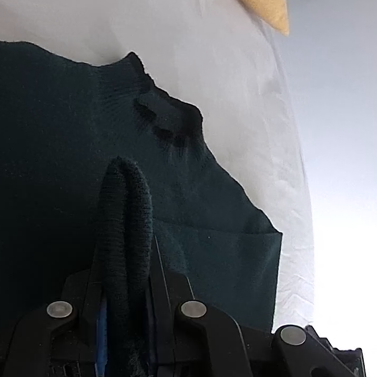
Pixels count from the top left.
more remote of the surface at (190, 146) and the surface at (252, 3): The surface at (252, 3)
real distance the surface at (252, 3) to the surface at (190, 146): 545 mm
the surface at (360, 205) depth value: 1472 mm
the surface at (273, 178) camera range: 540 mm
